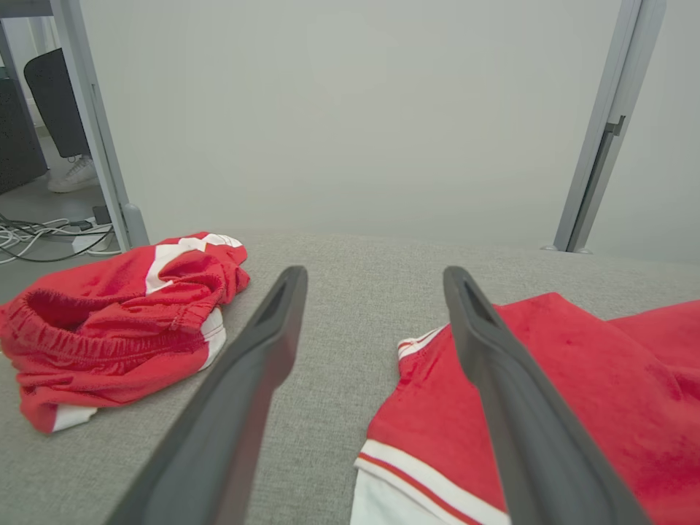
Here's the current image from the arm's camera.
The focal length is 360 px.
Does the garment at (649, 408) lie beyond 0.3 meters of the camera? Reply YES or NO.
NO
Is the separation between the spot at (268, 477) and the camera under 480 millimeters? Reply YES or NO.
YES
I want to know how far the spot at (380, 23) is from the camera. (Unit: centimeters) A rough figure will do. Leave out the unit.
57
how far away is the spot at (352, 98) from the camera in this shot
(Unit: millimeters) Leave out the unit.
643
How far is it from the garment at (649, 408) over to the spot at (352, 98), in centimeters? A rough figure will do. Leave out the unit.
62
